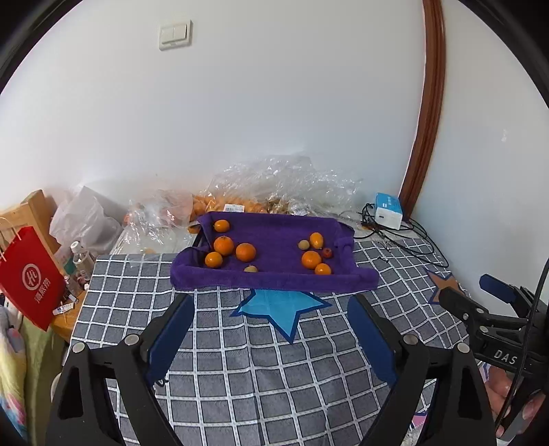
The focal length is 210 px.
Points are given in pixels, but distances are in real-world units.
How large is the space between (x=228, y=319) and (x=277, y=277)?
0.112m

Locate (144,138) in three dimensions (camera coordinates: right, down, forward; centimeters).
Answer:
(-36.3, -28.6, 47.9)

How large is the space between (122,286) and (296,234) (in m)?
0.413

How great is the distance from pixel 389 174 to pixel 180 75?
74.0 centimetres

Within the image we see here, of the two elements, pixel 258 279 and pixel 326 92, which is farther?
pixel 326 92

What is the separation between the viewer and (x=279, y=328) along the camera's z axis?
315 mm

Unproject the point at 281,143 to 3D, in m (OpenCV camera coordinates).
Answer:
(0.029, -0.269, 0.561)

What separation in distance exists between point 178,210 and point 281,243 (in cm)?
26.8

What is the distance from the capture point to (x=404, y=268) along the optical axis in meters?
0.437

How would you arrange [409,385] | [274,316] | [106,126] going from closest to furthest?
1. [409,385]
2. [274,316]
3. [106,126]

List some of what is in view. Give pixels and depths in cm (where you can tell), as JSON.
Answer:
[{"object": "blue star", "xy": [281, 308], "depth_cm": 34.9}, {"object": "small red fruit", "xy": [327, 253], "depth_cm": 44.2}, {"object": "blue-white box", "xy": [387, 209], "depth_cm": 56.7}, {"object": "red paper bag", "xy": [33, 274]}, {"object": "purple towel", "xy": [274, 274], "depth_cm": 36.3}, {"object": "yellow-green fruit", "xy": [303, 244], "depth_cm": 46.2}]

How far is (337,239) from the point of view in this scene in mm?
474

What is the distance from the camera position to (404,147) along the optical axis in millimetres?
596

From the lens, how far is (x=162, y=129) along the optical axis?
47.7 centimetres

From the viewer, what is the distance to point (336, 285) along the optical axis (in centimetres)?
37.4

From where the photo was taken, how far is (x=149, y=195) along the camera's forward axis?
47.2 cm

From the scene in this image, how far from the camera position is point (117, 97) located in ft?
1.231

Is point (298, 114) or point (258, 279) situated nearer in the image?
point (258, 279)
